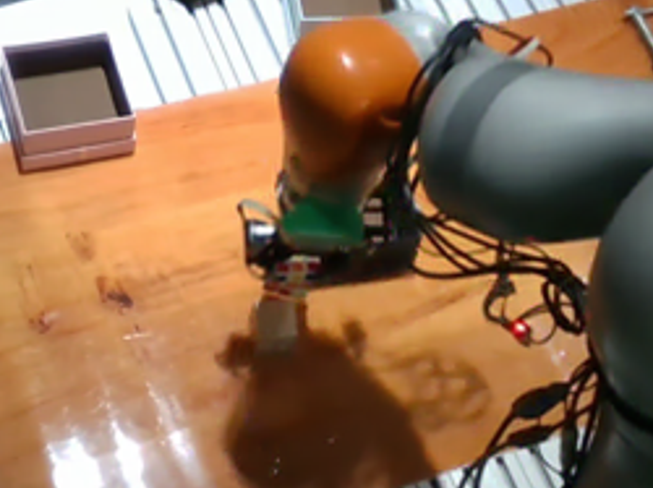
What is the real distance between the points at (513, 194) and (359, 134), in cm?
19.1
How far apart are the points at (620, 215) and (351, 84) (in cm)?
31.0
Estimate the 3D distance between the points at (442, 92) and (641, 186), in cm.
20.7
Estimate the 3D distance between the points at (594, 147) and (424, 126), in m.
0.135
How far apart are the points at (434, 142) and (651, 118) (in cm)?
15.6
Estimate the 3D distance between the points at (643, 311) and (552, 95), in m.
0.203
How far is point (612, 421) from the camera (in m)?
0.869
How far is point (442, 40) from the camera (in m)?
1.029
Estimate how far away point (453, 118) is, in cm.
87.2
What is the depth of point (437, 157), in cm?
88.5
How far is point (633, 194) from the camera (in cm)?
72.4
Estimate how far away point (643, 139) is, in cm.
80.0
